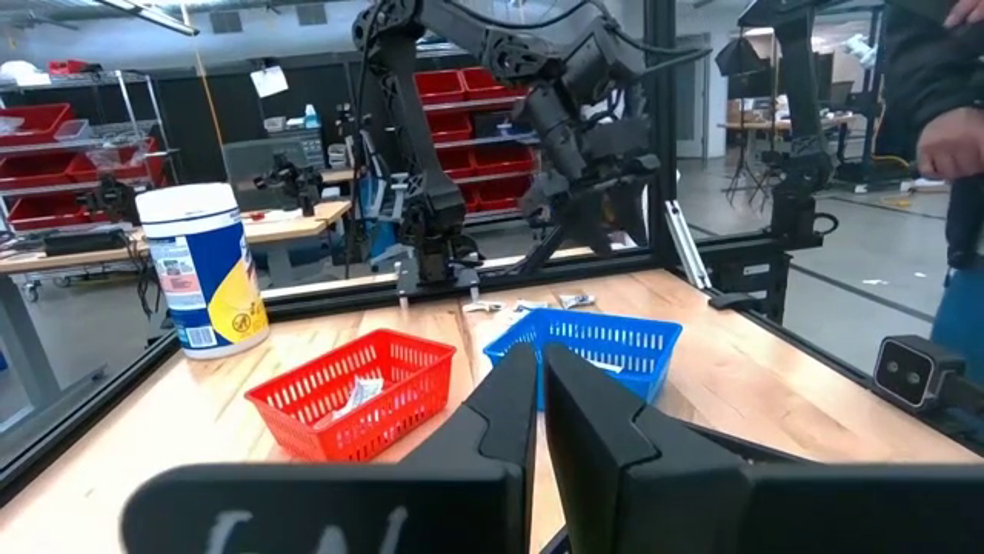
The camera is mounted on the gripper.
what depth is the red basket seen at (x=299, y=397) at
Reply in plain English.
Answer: Along the camera's viewing axis, the red basket seen at (x=299, y=397) is 44cm out.
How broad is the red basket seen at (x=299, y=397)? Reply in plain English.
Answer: The real width of the red basket seen at (x=299, y=397) is roughly 16cm.
